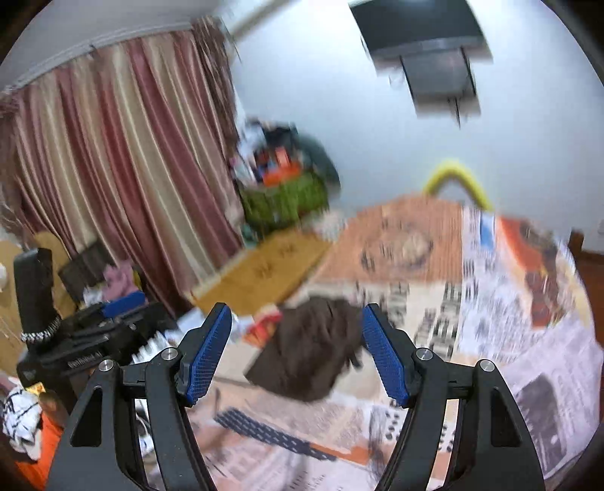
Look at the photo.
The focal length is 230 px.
### Which is nearer to the camera, would you say: the spot at (425, 334) or the spot at (273, 272)? Reply in plain English.
The spot at (425, 334).

### Distance of the spot at (220, 191) from the lens in m? Reply in plain English.
Roughly 1.81 meters from the viewpoint.

### Range to the spot at (354, 154) in m? Reply in plain English.
Close to 1.52 meters.

### Is the spot at (327, 171) out past 0.7 meters from the camera?
Yes

### Determine the distance from the spot at (220, 191) to the spot at (221, 374). I need it in m. Reply in plain English.
It's about 1.66 meters.

### Depth comparison between the spot at (226, 200) and the spot at (221, 374): which is farther? Reply in plain English.
Farther: the spot at (226, 200)

